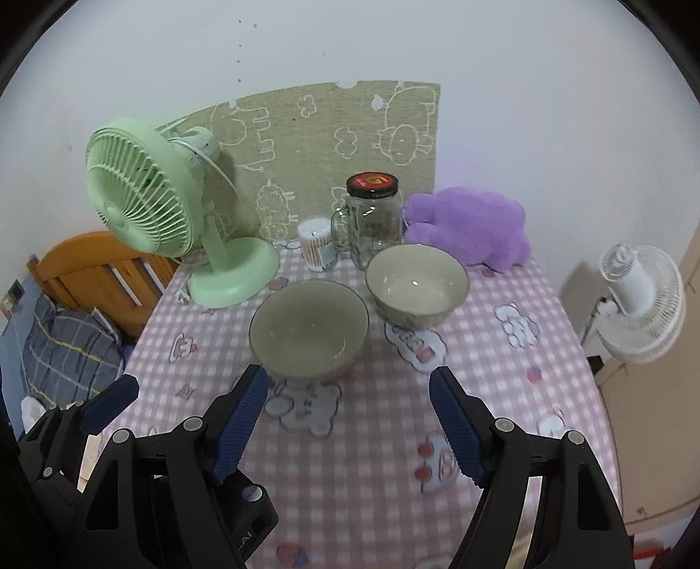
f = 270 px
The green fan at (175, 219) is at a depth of 243mm.
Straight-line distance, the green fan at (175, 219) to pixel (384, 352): 289mm.
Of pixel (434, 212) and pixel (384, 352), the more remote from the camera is pixel (434, 212).
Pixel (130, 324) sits 716mm from the camera.
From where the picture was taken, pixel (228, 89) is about 293mm away.
